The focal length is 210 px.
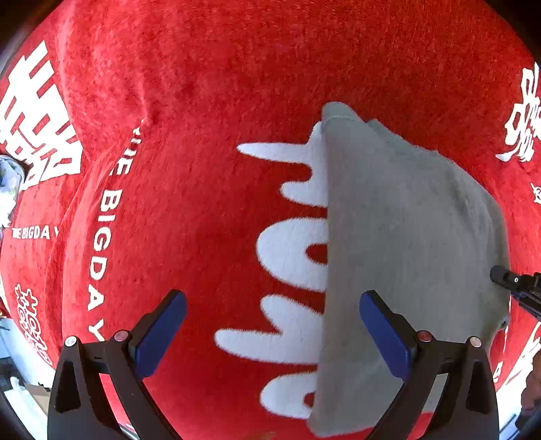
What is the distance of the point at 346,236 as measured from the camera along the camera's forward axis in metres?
0.140

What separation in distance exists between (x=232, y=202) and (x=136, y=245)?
11.6 centimetres

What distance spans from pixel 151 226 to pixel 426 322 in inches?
10.33

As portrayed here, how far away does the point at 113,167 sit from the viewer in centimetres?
22.0

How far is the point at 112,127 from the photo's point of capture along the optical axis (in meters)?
0.217

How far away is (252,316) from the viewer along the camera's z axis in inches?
6.52

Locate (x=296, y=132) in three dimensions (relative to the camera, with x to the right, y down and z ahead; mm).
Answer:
(27, -108, 210)

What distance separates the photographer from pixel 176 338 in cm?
16.4

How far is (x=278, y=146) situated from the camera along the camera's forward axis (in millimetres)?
209

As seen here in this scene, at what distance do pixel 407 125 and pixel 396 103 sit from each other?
0.040 meters

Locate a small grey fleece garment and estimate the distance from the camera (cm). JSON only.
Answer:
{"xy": [409, 244], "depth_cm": 12.3}

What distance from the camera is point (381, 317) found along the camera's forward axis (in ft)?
0.267

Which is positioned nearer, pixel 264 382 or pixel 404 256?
pixel 404 256

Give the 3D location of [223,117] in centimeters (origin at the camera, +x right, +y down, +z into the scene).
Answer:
(-5.6, -13.0, 21.1)

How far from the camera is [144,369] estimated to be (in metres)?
0.058

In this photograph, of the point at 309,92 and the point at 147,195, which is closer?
the point at 309,92

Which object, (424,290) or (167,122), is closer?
(424,290)

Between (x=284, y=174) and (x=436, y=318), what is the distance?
0.186m
